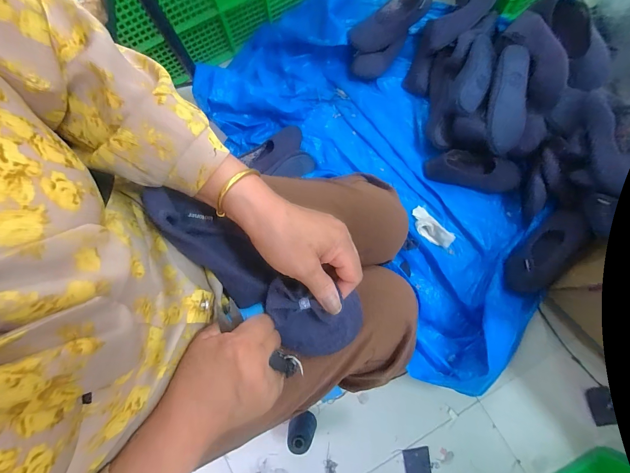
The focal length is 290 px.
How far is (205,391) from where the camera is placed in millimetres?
241

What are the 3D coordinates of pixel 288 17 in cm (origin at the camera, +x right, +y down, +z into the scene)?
(-8.3, -68.4, 91.4)

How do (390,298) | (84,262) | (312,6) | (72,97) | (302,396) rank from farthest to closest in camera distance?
(312,6) > (390,298) > (302,396) > (72,97) > (84,262)

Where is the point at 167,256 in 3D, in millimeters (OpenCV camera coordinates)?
(-137, 19, 270)

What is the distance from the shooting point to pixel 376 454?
0.708 meters

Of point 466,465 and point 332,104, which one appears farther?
point 332,104

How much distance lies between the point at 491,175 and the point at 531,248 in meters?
0.219

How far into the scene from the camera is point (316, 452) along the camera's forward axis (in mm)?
712

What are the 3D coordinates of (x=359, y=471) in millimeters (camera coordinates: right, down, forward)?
(106, 566, 704)

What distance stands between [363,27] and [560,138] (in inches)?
23.46

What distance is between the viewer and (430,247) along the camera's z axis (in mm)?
792

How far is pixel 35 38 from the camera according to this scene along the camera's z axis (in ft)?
0.591

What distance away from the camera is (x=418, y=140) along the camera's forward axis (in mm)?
872

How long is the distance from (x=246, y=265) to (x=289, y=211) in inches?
3.34

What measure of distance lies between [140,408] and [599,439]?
98.8 centimetres

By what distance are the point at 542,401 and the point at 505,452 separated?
0.153 m

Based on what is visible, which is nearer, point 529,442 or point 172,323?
point 172,323

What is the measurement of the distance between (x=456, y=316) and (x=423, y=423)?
0.898 feet

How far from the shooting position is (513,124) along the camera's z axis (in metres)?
0.768

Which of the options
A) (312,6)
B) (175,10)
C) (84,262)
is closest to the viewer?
(84,262)

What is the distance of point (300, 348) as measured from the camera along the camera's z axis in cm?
29.1

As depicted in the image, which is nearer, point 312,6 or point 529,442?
point 529,442

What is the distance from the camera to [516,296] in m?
0.706
